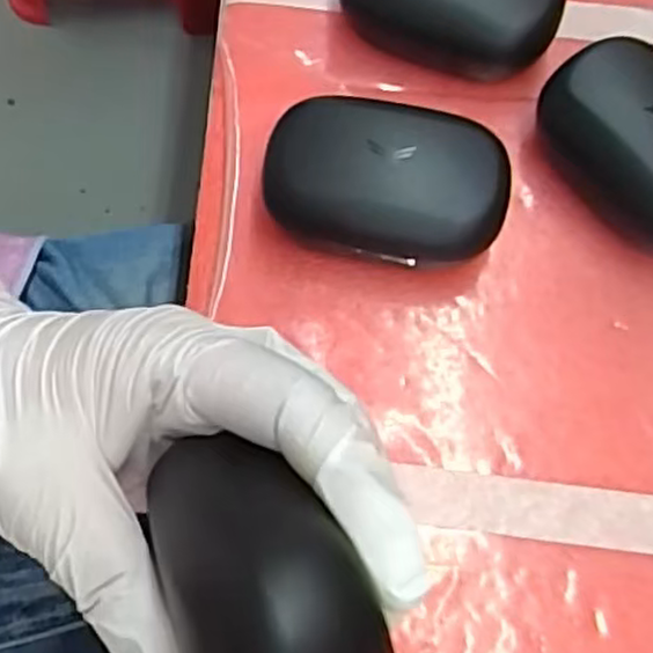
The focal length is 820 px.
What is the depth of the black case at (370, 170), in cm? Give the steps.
Edges: (263, 158), (508, 206)
Real size ≈ 9.0 cm
Size in pixels = √((508 − 263)² + (206 − 158)²) = 250 px
Depth = focal length × real size ÷ size in pixels = 820 × 9.0 ÷ 250 = 29.5 cm
